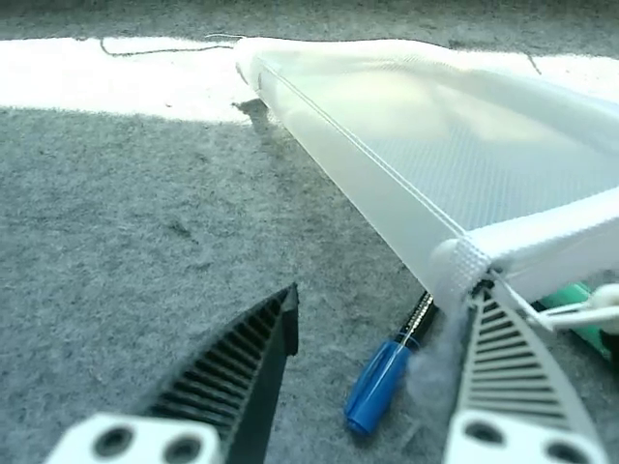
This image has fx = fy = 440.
Which would the camera see as farther away: point (369,384) or point (292,36)?
Answer:
Point (292,36) is further away.
Compute the norm of the vector from point (472,113) to the blue pen at pixel (378,386). Measure in cm.
Answer:
Estimated: 14.4 centimeters.
Is point (303,105) more remote from the camera than point (157,44)? Answer yes or no.
Answer:
no
How much distance separates the camera from the blue pen at pixel (378,386)? Measure in cm.
Answer:
It's about 18.5 centimeters away.
